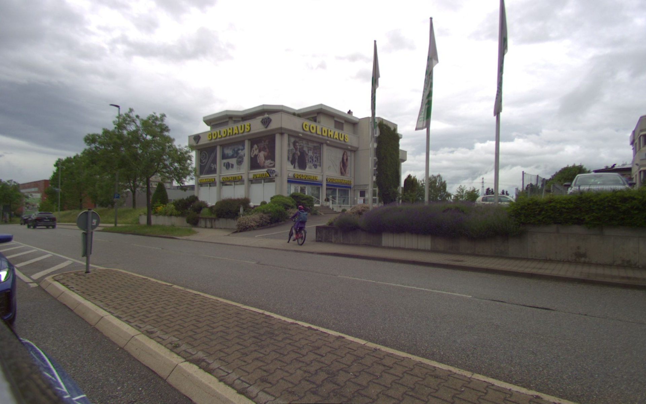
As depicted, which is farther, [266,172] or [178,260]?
[266,172]

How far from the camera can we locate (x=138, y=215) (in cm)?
4275

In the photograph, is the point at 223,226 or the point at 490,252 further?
the point at 223,226

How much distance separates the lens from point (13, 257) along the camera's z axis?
36.0 ft

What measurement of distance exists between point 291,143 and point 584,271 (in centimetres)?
2853

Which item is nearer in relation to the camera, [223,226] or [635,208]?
[635,208]

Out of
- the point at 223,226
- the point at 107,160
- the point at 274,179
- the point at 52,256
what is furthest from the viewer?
the point at 274,179

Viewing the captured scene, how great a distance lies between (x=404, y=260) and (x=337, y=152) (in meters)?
30.9

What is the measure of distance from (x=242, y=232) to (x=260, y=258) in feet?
38.3

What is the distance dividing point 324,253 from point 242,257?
2.94m

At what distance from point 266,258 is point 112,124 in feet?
62.9

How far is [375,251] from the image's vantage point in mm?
12296

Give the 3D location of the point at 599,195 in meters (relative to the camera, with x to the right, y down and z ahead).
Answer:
(7.64, -0.13, 9.13)

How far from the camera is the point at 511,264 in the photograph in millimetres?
9294

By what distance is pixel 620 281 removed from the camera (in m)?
8.65

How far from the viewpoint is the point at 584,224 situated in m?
9.29

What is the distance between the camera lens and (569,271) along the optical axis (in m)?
8.09

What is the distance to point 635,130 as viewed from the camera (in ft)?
100

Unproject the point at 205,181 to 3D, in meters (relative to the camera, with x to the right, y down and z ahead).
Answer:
(-13.86, -2.25, 41.32)

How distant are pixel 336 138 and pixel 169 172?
19399 mm

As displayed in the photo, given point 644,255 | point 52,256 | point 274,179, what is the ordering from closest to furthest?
point 644,255
point 52,256
point 274,179

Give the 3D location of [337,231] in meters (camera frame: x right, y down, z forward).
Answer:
(0.85, 1.28, 14.62)

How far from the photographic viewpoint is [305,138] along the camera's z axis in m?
35.1
